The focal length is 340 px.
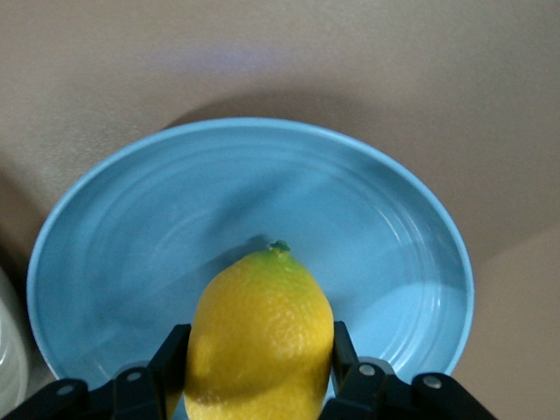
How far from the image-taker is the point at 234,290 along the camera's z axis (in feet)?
0.430

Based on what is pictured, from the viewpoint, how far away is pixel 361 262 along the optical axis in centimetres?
16.4

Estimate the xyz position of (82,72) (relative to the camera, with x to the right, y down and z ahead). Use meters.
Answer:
(-0.082, -0.057, 0.138)

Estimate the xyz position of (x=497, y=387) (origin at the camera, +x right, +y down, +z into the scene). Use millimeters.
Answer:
(138, 113, 215)

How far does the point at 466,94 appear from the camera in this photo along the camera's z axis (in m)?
0.143

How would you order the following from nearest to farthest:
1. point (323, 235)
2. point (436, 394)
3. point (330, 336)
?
point (436, 394) < point (330, 336) < point (323, 235)

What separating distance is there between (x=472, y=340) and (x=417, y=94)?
14.9cm

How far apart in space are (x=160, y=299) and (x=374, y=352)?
118 millimetres

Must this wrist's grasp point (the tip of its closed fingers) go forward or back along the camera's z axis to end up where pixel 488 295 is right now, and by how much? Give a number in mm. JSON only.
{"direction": "forward", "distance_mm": 23}

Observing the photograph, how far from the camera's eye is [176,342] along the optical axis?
5.35 inches

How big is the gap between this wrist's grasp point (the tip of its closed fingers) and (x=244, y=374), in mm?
49

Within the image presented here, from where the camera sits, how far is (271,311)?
12.3cm

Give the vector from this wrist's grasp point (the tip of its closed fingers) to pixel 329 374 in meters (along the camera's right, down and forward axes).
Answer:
(0.029, 0.005, -0.031)

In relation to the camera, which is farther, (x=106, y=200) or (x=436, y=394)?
(x=106, y=200)

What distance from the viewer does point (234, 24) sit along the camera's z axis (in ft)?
0.432

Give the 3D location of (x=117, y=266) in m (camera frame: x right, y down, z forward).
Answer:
(-0.079, 0.027, 0.162)

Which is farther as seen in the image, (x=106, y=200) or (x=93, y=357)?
(x=93, y=357)

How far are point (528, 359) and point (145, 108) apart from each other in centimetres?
25.6

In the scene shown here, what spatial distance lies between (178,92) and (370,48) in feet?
0.265

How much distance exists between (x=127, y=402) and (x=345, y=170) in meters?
0.112

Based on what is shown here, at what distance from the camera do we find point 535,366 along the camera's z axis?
208mm

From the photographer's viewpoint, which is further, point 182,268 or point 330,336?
point 182,268

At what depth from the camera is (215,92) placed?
0.142 metres

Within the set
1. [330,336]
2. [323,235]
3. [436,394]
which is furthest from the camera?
[323,235]

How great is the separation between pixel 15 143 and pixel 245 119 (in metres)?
0.106

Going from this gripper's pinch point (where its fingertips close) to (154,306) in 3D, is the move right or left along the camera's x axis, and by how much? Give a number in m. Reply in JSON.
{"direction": "left", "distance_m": 0.056}

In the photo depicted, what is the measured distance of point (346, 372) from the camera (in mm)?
117
